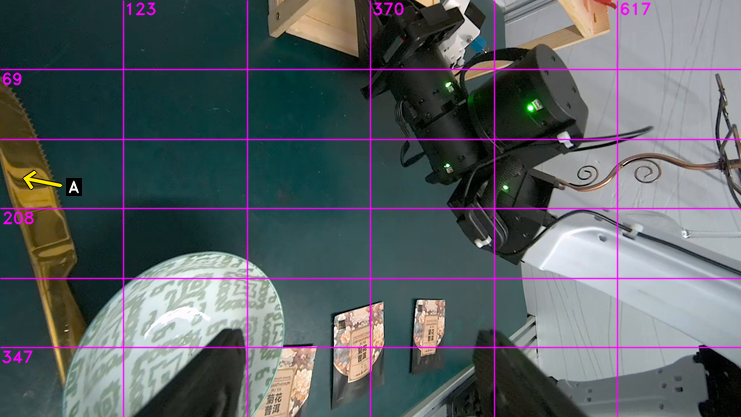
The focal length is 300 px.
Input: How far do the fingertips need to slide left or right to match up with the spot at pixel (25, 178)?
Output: 198 mm left
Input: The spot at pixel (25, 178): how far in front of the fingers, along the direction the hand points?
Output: around 95 mm
